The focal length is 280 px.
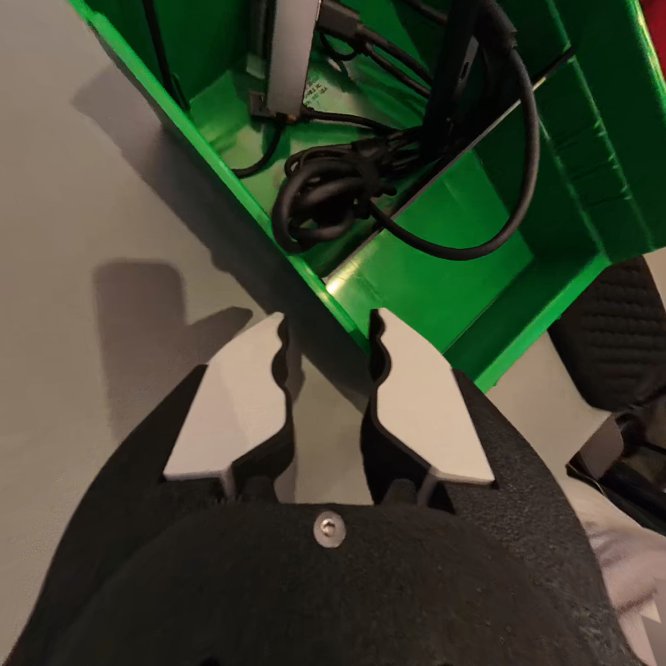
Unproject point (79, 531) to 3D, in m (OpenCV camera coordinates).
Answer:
(-0.047, 0.037, 0.052)

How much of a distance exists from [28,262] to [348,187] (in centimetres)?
19.3

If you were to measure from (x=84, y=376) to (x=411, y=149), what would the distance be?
271 millimetres

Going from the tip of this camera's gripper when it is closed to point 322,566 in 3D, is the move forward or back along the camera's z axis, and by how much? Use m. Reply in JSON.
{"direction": "back", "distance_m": 0.099}

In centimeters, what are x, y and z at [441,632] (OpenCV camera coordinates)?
(1.5, 4.2, 3.9)

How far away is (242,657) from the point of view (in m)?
0.04

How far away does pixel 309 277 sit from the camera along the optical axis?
129mm

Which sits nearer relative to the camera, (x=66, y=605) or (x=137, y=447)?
(x=66, y=605)

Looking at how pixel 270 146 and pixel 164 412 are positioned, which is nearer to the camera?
pixel 164 412

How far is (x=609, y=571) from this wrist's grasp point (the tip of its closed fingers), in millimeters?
423

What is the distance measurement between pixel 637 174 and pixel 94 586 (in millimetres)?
297

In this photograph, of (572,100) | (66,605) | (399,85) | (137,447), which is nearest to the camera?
(66,605)

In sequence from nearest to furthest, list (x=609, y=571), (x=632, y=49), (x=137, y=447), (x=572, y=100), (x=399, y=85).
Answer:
1. (x=137, y=447)
2. (x=632, y=49)
3. (x=572, y=100)
4. (x=399, y=85)
5. (x=609, y=571)

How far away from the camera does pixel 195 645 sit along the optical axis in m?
0.04

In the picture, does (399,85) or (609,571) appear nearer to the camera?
(399,85)

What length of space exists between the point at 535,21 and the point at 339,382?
26.0 cm

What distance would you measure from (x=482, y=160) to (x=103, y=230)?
0.28 metres

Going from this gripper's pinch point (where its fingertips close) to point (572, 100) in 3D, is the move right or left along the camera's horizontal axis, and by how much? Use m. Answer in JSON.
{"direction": "right", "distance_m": 0.150}

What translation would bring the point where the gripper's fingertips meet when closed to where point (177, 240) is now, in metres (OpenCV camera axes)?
(-0.102, -0.053, 0.042)

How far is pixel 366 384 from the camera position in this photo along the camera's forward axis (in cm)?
23.8

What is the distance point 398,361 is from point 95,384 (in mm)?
199

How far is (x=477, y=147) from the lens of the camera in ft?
0.74

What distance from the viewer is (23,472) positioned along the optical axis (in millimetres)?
178

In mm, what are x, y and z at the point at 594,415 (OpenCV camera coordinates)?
(300, 94, 321)

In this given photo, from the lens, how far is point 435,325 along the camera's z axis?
0.790 feet

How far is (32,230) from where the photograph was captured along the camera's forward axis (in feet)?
0.54

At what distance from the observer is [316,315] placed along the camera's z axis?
219 mm
